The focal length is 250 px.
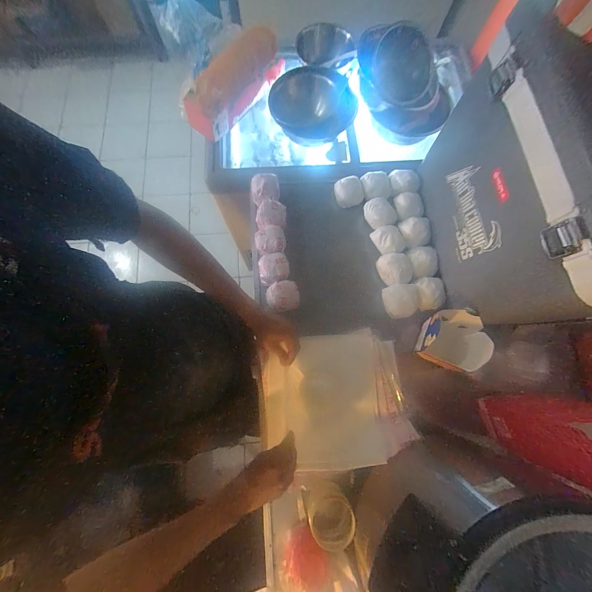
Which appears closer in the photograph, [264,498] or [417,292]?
[264,498]

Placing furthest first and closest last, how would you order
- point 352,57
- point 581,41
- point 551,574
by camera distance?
point 352,57, point 551,574, point 581,41

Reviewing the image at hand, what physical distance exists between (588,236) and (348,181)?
0.52 metres

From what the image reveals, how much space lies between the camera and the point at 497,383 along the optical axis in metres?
0.57

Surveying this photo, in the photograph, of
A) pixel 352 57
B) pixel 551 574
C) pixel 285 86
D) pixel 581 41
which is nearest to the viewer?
pixel 581 41

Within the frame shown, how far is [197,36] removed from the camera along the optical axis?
0.74 metres

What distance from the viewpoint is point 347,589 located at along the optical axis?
0.49m

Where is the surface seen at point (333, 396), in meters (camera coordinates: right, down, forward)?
(0.086, 0.230, 0.571)

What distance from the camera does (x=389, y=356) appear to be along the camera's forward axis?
601 mm

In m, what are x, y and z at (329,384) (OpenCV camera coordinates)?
(0.078, 0.205, 0.576)

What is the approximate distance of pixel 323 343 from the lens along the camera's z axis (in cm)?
59.3

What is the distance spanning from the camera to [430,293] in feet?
2.13

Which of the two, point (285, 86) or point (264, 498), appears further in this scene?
point (285, 86)

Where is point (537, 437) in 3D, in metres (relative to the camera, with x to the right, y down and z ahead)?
(0.477, 0.281, 0.495)

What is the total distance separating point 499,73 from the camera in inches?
17.03

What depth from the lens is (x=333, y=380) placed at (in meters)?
0.58

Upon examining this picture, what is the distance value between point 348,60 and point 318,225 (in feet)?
1.85

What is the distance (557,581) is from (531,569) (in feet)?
0.11

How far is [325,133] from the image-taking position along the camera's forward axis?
29.34 inches

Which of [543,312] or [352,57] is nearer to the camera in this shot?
[543,312]

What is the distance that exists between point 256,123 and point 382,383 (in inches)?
39.01

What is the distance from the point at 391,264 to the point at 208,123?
2.082 feet

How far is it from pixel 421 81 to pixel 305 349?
0.74m
